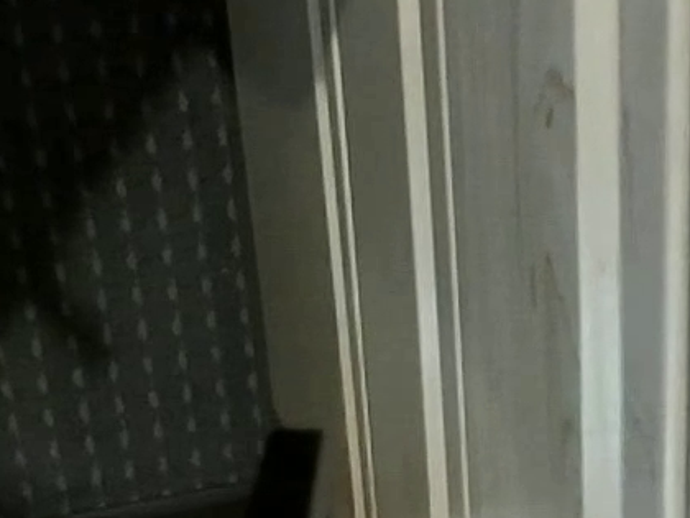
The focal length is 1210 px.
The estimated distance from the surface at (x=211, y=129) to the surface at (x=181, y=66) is 5 centimeters.
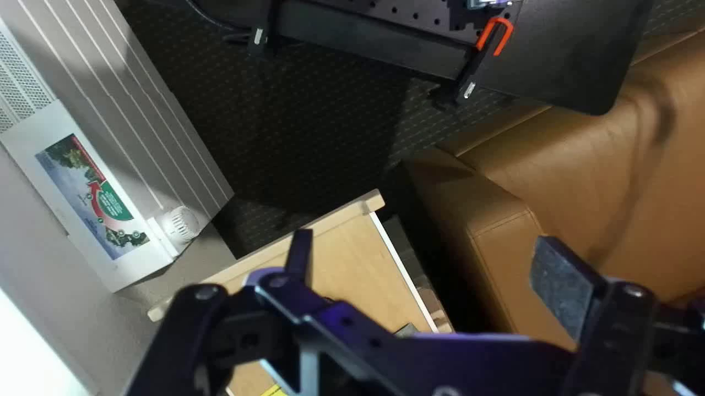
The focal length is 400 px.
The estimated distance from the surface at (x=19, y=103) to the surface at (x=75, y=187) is 15 centimeters.
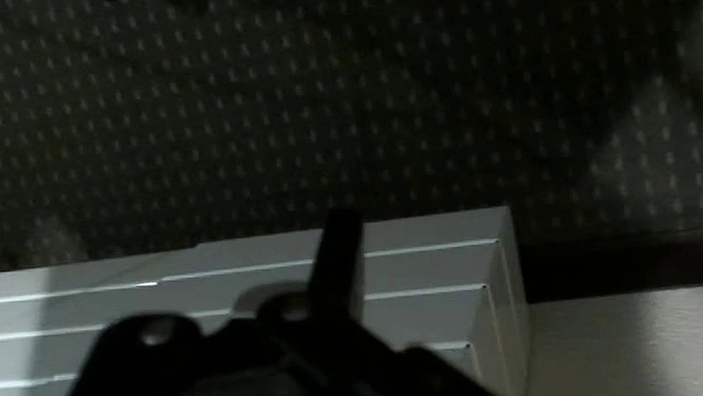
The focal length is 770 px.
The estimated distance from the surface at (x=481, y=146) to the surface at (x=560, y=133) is 9 centimeters.
